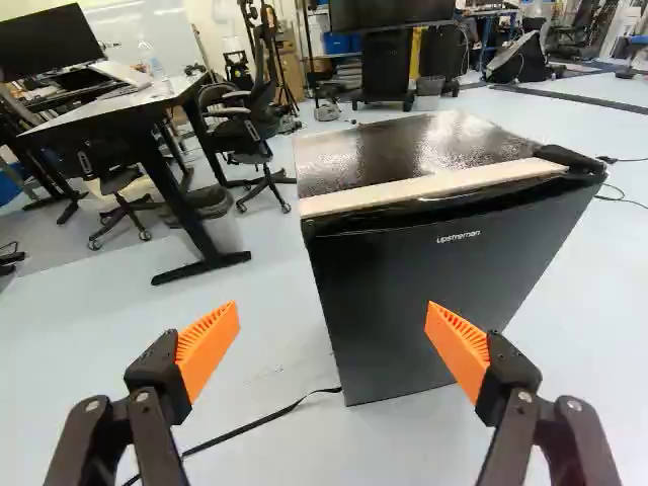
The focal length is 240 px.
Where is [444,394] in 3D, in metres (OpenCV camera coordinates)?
(0.394, 0.502, 0.851)

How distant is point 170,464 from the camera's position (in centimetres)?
7.9

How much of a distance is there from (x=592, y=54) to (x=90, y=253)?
31.447 feet

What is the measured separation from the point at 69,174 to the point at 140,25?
290.1 cm

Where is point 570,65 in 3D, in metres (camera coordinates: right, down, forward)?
(4.994, -3.960, 4.862)

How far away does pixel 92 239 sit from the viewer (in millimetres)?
1722

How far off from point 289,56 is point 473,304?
197.80 inches

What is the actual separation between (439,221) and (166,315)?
139.5 centimetres

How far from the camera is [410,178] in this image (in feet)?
1.30

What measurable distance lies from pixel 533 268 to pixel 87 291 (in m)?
2.12

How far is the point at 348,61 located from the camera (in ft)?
13.44

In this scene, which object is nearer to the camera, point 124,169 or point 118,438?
point 118,438

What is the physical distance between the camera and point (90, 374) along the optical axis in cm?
103.6

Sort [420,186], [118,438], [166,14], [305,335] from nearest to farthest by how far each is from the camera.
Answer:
[118,438], [420,186], [305,335], [166,14]

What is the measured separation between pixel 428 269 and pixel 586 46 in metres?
8.84

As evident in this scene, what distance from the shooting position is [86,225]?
202.9 centimetres

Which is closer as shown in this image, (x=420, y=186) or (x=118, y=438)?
(x=118, y=438)

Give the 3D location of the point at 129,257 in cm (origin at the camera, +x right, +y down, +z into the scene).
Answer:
(-139.6, 3.3, 163.3)

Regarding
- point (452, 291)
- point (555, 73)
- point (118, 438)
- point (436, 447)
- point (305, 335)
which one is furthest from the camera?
point (555, 73)

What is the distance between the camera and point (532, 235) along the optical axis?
1.324 feet

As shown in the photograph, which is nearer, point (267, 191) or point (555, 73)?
point (267, 191)

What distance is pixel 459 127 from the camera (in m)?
0.55

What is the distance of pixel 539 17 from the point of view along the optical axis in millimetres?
3631
